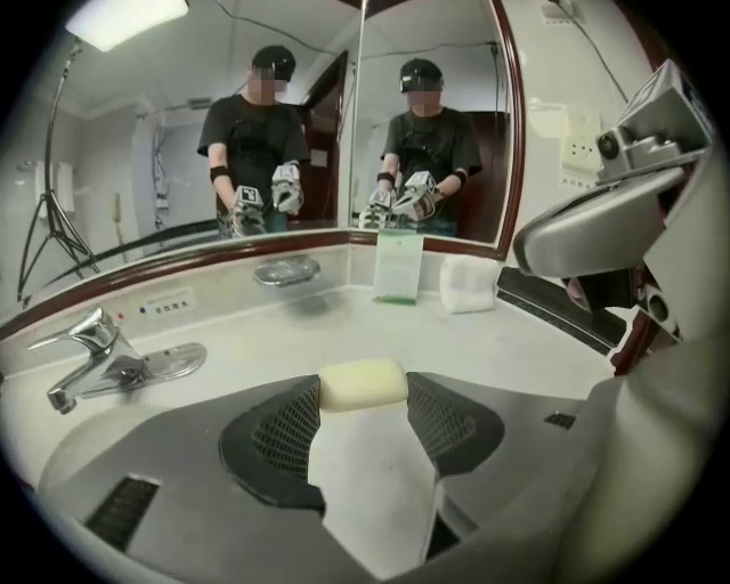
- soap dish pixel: (285, 270)
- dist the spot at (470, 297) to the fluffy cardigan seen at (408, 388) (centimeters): Fluffy cardigan not visible.
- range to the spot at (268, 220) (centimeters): 76.9
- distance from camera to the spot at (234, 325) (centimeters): 25.7
